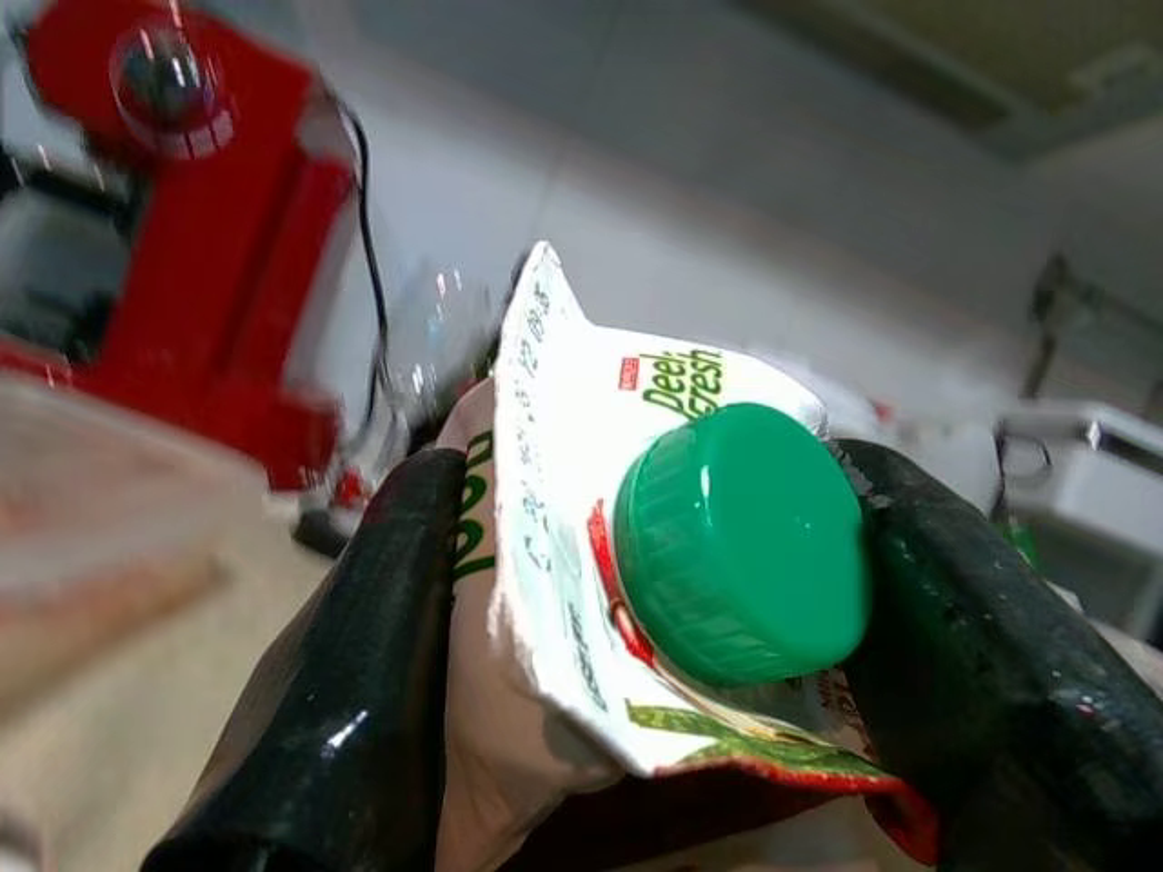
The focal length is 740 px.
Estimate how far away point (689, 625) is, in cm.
6.8
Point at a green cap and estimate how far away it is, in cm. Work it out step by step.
Position in the image: (736, 509)
Endpoints: (722, 408), (756, 682)
Size in the image = √((756 − 722)² + (682 − 408)²) = 276 px
True size ≈ 2.7 cm
Depth = focal length × true size / size in the image = 740 × 2.7 / 276 = 7.2 cm
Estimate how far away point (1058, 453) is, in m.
0.756
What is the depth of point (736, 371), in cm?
10.5
